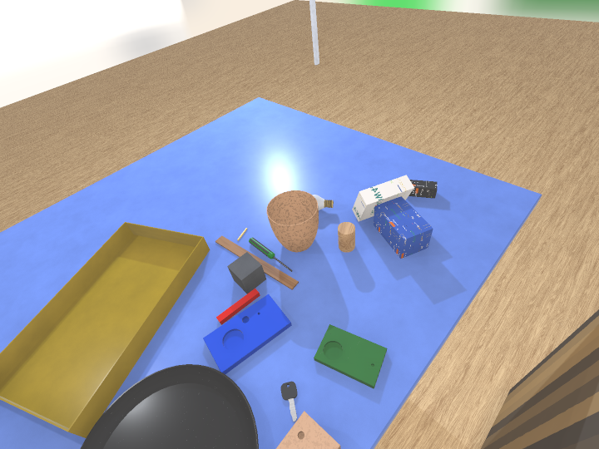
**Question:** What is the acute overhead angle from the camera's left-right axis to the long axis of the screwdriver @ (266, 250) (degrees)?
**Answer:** 45

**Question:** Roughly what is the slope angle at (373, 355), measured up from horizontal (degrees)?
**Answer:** 0

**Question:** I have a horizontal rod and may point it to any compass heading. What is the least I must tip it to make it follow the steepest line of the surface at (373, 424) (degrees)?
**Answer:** 0

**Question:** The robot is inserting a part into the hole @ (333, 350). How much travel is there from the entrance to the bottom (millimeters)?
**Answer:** 4

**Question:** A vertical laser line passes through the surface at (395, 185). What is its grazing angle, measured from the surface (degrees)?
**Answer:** 68

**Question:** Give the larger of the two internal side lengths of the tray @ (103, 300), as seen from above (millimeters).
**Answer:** 317

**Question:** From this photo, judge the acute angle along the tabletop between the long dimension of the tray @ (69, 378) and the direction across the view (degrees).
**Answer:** 72

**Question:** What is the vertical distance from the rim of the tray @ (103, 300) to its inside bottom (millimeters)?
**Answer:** 36

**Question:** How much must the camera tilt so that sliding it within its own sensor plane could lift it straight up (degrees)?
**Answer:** 45

